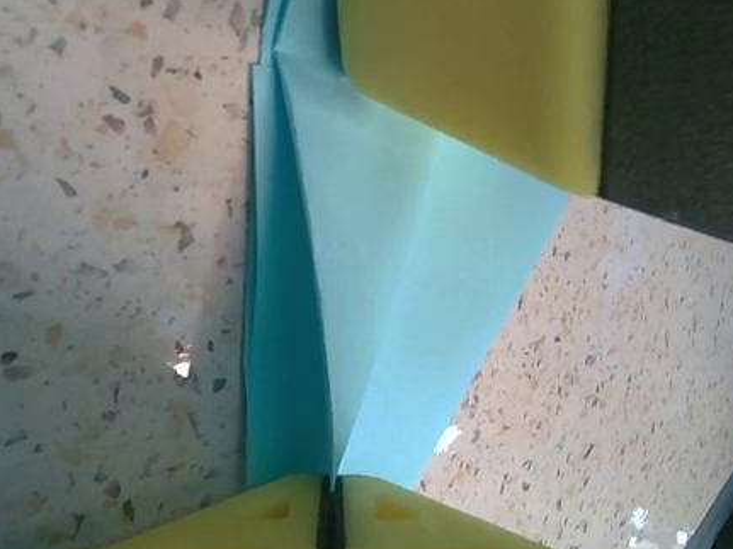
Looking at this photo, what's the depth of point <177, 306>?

8.2 cm.

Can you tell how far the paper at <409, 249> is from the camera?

It's 11.3 cm away.

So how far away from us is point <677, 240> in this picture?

It's 21.0 cm away.

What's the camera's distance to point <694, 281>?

That's 22.9 cm.

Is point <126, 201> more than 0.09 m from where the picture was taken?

no

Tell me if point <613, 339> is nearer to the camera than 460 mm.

yes

